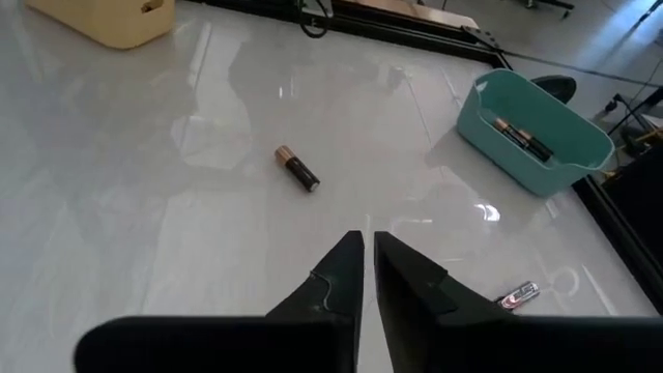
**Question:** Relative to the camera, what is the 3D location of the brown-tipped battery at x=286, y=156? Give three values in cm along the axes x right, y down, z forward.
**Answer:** (-4.2, -2.8, 29.6)

